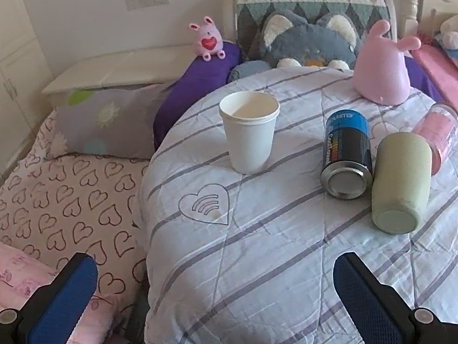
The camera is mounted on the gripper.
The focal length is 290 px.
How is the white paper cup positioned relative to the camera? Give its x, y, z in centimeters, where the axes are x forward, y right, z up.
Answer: [35.9, 4.6, 8.1]
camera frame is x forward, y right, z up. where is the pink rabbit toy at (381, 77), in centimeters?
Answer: [42.2, 29.5, 16.7]
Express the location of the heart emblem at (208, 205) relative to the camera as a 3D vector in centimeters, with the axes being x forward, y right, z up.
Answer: [35.0, -0.6, -4.0]
